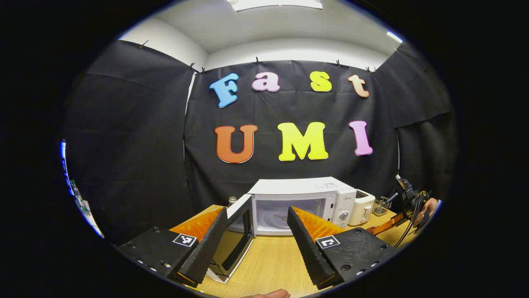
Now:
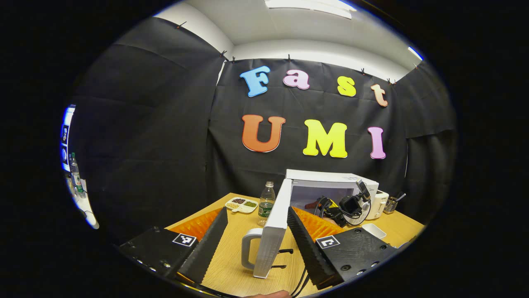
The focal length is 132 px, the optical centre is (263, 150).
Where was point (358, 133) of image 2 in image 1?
[338, 130]
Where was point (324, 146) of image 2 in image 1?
[301, 149]
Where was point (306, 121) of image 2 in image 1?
[279, 126]
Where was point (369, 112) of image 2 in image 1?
[349, 106]
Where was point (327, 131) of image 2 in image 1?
[303, 133]
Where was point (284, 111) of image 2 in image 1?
[255, 117]
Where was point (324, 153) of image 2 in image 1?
[302, 156]
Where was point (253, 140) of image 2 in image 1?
[228, 152]
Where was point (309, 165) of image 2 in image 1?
[287, 171]
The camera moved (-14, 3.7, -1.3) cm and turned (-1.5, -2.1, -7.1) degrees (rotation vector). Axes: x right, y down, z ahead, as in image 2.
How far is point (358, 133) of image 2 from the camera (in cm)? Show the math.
Same point in image 1: (338, 130)
Lens distortion: too large to triangulate
Estimated depth ~ 80.8 cm
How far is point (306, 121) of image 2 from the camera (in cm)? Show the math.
Same point in image 1: (279, 126)
Lens distortion: too large to triangulate
Estimated depth ~ 88.3 cm
